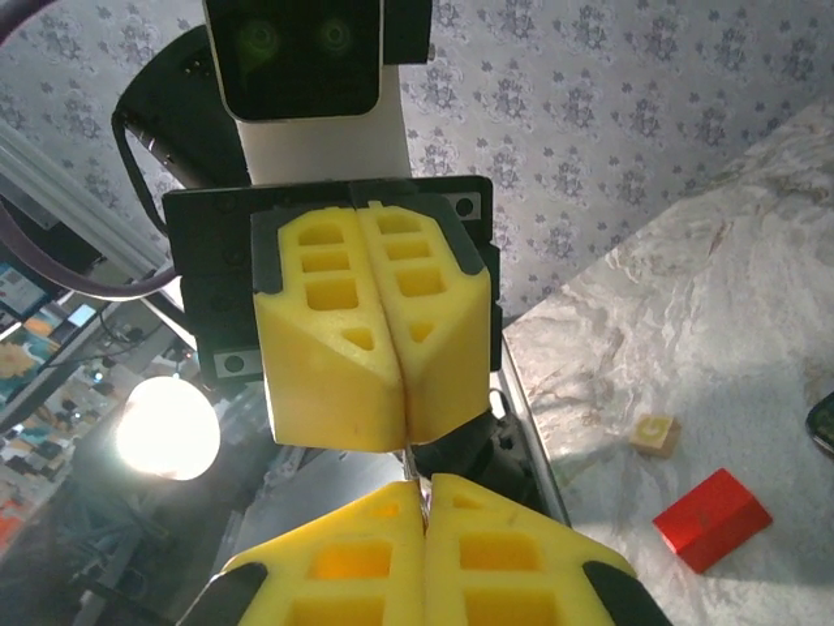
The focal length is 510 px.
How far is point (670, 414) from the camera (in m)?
0.419
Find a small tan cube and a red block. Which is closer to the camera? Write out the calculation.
Small tan cube: pixel (656, 433), depth ~ 39.9 cm
Red block: pixel (719, 514), depth ~ 31.0 cm
Comparison: 31.0 < 39.9
Closer: red block
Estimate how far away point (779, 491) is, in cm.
32.3
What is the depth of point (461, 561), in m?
0.071
